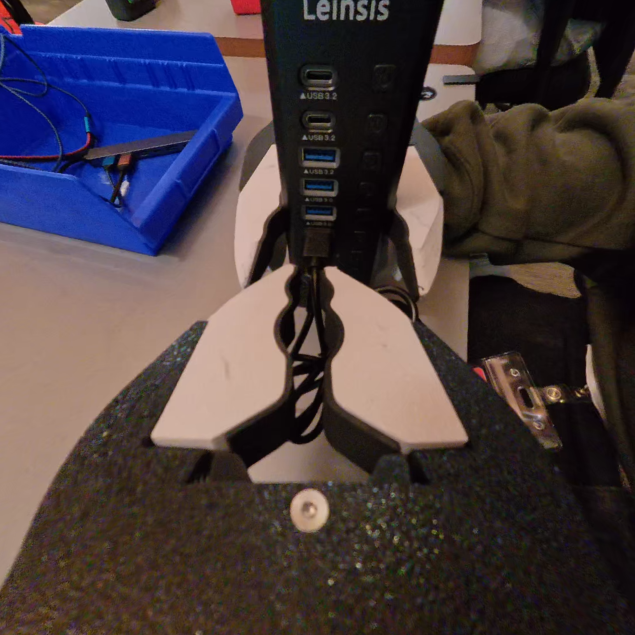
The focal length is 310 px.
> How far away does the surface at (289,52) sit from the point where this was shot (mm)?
86
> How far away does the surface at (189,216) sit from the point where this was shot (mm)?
316
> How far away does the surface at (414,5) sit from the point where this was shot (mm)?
76
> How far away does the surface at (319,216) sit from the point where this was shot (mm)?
139
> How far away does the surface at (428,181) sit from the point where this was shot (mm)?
152
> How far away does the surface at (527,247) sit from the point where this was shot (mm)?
259
